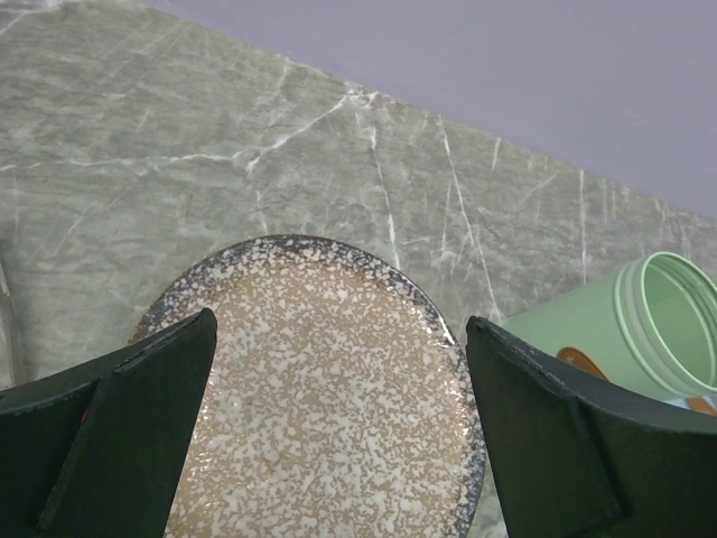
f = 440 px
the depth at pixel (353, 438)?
From the lens, pixel (353, 438) is about 32.2 cm away.
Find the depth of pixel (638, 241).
The range from the camera to pixel (638, 241) is 61.0 cm.
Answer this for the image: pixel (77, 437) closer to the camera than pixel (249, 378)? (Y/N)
Y
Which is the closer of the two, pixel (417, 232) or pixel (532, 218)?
Of pixel (417, 232) and pixel (532, 218), the lower depth value goes to pixel (417, 232).
